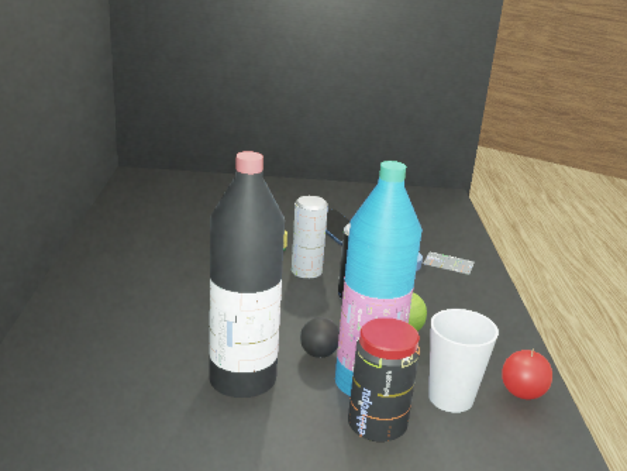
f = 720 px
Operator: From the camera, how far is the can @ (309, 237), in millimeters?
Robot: Around 1181 millimeters.
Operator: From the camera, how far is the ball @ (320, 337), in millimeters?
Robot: Around 987 millimeters.
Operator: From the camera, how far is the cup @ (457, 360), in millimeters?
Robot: Around 881 millimeters.
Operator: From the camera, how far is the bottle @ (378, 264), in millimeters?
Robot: Around 853 millimeters.
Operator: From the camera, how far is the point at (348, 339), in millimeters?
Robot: Around 916 millimeters.
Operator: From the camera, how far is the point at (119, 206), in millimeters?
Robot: Around 1431 millimeters.
